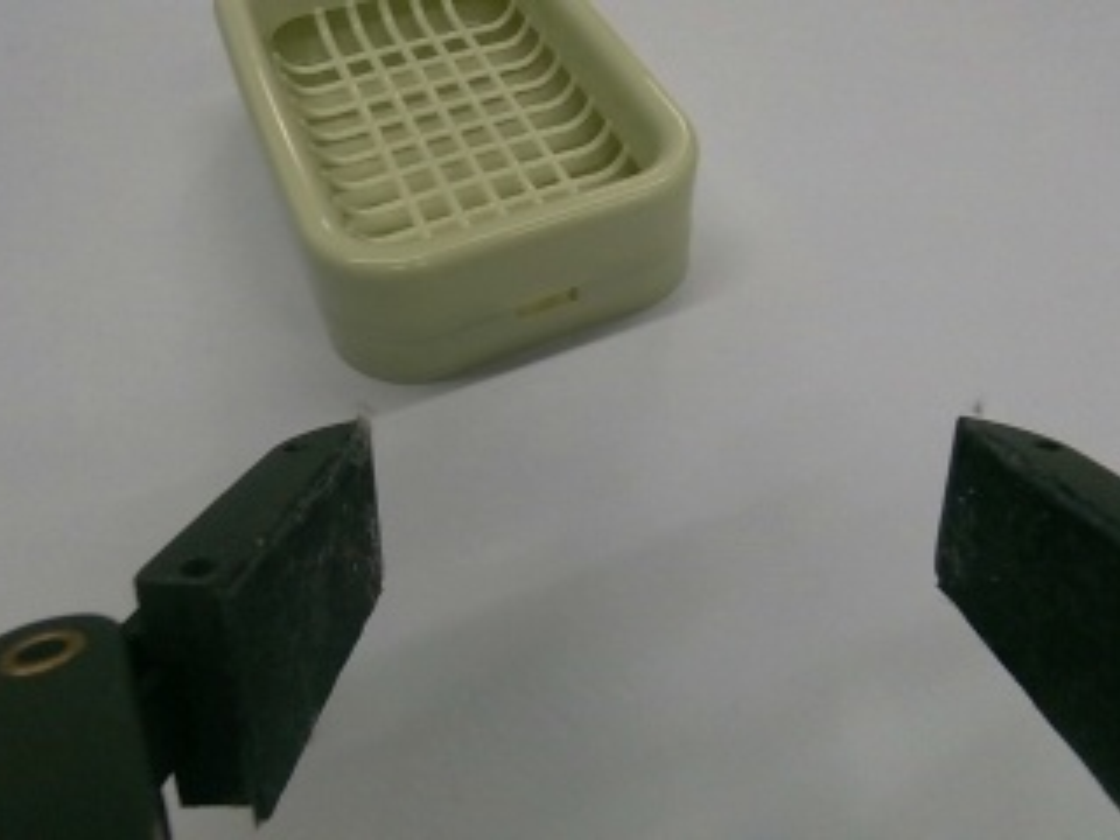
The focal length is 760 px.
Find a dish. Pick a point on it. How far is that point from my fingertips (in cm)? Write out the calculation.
Where the fingertips would meet: at (646, 470), depth ≈ 11.4 cm
Dish: at (540, 278), depth ≈ 15.4 cm
Forward = object depth - fingertip depth = 15.4 - 11.4 = 4.0 cm
Right of the fingertips ≈ -1.8 cm
Down from the fingertips ≈ -3.6 cm
Straight-line distance = √(forward² + right² + down²) = √(4.0² + (-1.8)² + (-3.6)²) = 5.7 cm
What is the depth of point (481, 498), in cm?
14.9
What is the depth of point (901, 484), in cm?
15.2
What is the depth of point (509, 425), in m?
0.158
